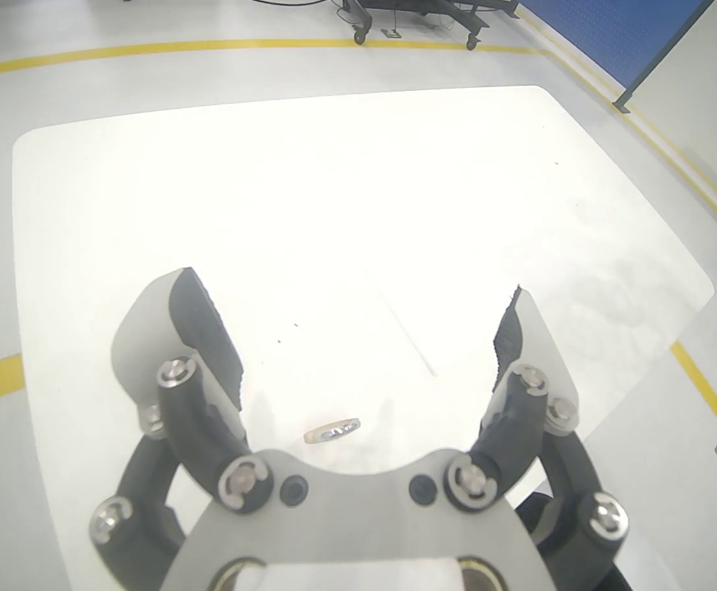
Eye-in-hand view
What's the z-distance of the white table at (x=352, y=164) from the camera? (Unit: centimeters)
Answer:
43.2
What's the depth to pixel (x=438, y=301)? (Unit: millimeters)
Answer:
372
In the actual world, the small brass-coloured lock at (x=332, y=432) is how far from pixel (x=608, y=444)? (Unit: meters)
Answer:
1.263
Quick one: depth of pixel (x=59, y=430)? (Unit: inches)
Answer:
9.5
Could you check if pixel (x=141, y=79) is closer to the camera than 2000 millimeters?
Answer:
Yes
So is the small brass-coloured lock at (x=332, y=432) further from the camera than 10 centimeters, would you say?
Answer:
Yes
